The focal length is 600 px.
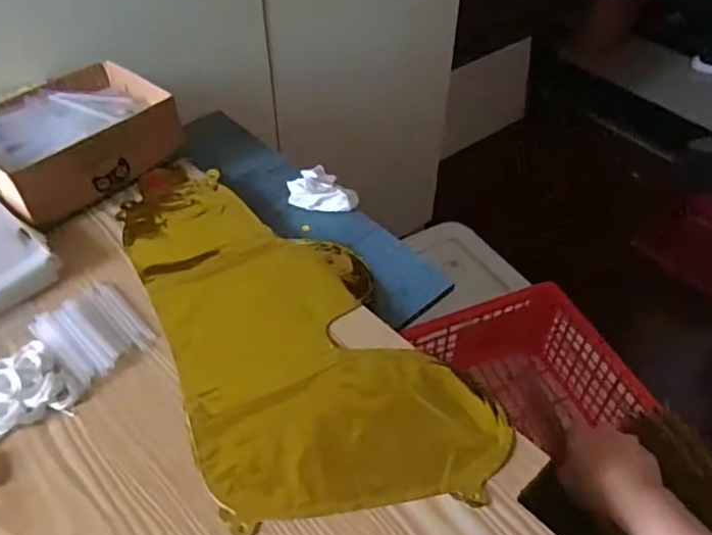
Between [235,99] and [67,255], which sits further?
[235,99]

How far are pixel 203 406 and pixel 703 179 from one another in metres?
1.775

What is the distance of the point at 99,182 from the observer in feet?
2.025

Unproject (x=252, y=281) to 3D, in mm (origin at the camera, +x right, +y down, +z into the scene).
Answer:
(-97, 13, 566)

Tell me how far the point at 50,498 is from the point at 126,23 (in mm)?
776

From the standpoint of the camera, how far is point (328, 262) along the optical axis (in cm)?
58.9

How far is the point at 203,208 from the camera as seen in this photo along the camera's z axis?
2.051 feet

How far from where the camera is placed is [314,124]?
44.43 inches

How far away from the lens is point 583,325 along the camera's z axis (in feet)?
2.851

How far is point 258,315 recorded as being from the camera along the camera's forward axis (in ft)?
1.765

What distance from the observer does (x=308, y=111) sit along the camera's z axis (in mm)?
1112

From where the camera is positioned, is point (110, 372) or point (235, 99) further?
point (235, 99)

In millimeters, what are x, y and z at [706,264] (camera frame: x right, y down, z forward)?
(1041, -8, 1776)

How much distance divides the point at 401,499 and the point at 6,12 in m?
0.851

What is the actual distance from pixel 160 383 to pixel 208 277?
12.0cm

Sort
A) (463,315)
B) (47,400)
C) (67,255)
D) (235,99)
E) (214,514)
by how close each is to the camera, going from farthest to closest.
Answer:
1. (235,99)
2. (463,315)
3. (67,255)
4. (47,400)
5. (214,514)

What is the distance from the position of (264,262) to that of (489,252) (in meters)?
0.671

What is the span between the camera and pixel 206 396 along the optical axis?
1.527ft

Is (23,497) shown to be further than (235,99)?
No

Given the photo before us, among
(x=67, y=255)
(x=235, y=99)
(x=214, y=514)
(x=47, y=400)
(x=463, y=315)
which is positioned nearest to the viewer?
(x=214, y=514)

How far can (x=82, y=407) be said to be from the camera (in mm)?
462

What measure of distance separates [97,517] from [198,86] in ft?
2.674

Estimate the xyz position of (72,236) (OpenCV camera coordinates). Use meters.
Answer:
(-0.276, -0.030, 0.591)
